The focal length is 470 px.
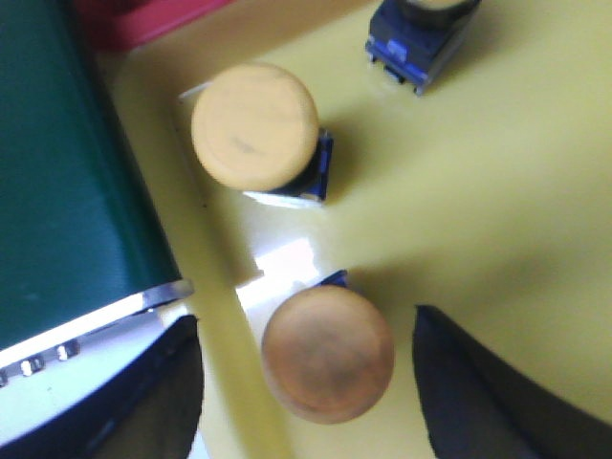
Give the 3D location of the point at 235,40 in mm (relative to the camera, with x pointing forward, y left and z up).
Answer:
(210, 30, 79)

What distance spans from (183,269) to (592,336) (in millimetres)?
169

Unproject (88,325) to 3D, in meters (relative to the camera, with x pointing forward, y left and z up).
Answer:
(0.147, 0.067, -0.033)

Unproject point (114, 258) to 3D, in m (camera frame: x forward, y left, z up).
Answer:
(0.148, 0.059, -0.013)

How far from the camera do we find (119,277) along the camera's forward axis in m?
0.148

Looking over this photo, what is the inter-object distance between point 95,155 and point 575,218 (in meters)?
0.188

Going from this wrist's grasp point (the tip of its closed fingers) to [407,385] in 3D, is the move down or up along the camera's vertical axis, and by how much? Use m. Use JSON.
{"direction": "down", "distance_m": 0.040}

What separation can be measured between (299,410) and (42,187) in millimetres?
107

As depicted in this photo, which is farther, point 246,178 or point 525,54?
point 525,54

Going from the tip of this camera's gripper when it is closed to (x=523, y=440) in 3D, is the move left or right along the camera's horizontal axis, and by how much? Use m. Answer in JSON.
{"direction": "right", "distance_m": 0.027}

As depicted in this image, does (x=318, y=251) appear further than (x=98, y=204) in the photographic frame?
Yes

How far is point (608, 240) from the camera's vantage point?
0.196 meters

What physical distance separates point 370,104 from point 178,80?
89 millimetres

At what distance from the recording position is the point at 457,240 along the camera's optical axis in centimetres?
20.5

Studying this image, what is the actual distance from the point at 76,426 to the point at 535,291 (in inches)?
7.23

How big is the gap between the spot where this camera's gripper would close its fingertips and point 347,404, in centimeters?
2.5

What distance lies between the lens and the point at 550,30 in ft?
0.679

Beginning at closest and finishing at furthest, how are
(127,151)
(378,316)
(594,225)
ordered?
(378,316) < (127,151) < (594,225)

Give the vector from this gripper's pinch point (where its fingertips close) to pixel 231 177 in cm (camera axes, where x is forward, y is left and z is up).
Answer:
(2.4, 2.4, 4.4)

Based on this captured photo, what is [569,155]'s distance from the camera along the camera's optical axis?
20.2cm

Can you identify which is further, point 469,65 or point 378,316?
point 469,65

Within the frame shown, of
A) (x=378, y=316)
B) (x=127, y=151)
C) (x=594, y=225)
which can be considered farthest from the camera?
(x=594, y=225)

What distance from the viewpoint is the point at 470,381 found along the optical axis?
8.4 cm

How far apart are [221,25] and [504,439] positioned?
18.5cm

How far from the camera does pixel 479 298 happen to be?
202 millimetres

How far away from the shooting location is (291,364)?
0.435 ft

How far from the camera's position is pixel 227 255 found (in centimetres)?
21.6
